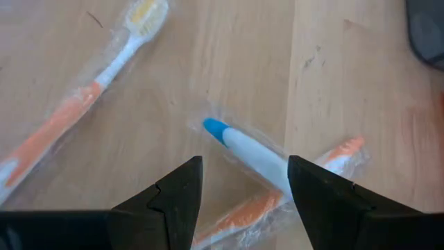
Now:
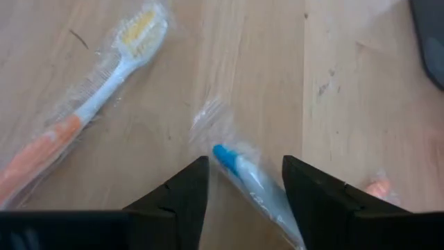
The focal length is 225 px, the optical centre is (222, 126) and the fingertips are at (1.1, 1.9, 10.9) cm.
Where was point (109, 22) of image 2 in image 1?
[120, 4]
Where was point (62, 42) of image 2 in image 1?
[82, 23]
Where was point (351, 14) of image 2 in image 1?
out of view
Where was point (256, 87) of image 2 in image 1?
[247, 60]
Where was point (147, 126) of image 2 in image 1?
[153, 91]
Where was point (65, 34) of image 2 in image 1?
[83, 15]
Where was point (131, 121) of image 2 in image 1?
[140, 87]
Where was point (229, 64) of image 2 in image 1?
[224, 39]
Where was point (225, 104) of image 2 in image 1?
[219, 75]
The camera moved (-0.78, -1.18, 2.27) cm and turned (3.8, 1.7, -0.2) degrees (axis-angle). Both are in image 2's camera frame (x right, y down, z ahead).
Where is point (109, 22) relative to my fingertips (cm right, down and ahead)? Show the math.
Match in image 1: (120, 4)
Lens distortion: small
Without the rotation = (120, 4) rotated by (-3.8, -1.7, 0.2) degrees = (116, 21)
Parallax in x = 116 - 109 = 7 px, too small to triangulate
Depth by eye: about 12.0 cm
Right of the camera = (x - centre x) * depth / focal length = (109 - 222) * 12.0 / 225 = -6.0 cm
Down from the camera = (y - centre y) * depth / focal length = (22 - 126) * 12.0 / 225 = -5.5 cm
Offset = (right, down, depth) - fingertips = (-6.0, -5.5, 12.0) - (1.1, 1.9, 10.9) = (-7.1, -7.4, 1.1) cm
Would the fingertips close on that exact spot? no
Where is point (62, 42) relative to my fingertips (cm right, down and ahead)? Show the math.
Match in image 1: (82, 23)
Lens distortion: small
Without the rotation = (82, 23) rotated by (-3.8, -1.7, 0.2) degrees = (77, 38)
Parallax in x = 77 - 62 = 15 px
Pixels from centre = 77 - 222 = -145 px
Depth = (focal length * move right - pixels from centre * move ahead) / parallax = (225 * (-0.78) - (-145) * 2.27) / 15 = (-175.5 - (-329.15)) / 15 = 153.65 / 15 = 10.2 cm
Right of the camera = (x - centre x) * depth / focal length = (62 - 222) * 10.2 / 225 = -7.3 cm
Down from the camera = (y - centre y) * depth / focal length = (42 - 126) * 10.2 / 225 = -3.8 cm
Offset = (right, down, depth) - fingertips = (-7.3, -3.8, 10.2) - (1.1, 1.9, 10.9) = (-8.4, -5.7, -0.7) cm
Would the fingertips close on that exact spot? no
